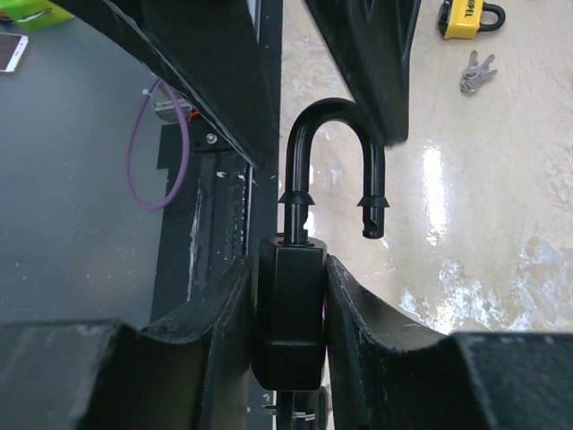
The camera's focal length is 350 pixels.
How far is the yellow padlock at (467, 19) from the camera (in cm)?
38.7
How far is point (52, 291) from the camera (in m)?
0.460
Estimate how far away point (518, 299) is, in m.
0.332
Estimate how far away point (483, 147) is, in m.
0.378
